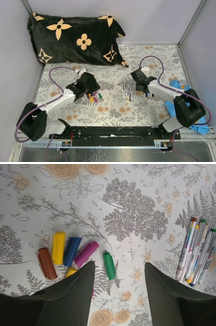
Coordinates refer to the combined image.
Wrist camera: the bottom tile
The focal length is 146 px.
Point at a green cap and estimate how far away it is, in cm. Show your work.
Position in the image: (109, 265)
Edges: (105, 251), (113, 279)
Span in the image = √((113 - 105)² + (279 - 251)²) = 29 px
Actual span ≈ 4.4 cm
Depth = focal length × actual span / span in the image = 146 × 4.4 / 29 = 22.2 cm
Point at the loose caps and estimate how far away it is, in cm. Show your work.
Position in the image: (71, 251)
Edges: (65, 266), (76, 236)
Span in the image = √((76 - 65)² + (266 - 236)²) = 32 px
Actual span ≈ 4.1 cm
Depth = focal length × actual span / span in the image = 146 × 4.1 / 32 = 18.7 cm
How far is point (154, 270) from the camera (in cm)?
11.4
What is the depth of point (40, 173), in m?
0.164
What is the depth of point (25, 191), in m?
0.161
